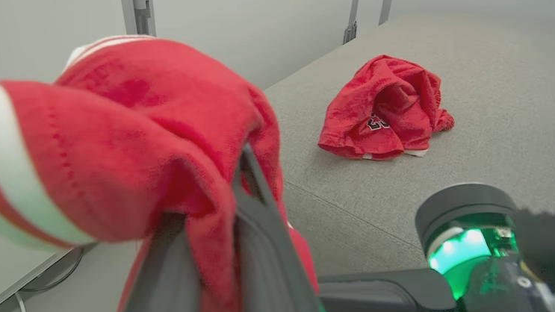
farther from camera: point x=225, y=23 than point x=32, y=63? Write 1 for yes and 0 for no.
1
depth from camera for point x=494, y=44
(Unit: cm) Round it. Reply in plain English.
88 cm or so.
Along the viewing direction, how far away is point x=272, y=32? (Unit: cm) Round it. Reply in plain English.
That's 108 cm.
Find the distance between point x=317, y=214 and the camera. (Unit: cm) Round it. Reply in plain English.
Maybe 48 cm.
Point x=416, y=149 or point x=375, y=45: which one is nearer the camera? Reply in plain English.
Point x=416, y=149 is closer.
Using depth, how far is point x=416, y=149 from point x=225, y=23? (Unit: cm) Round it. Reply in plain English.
Just about 59 cm.
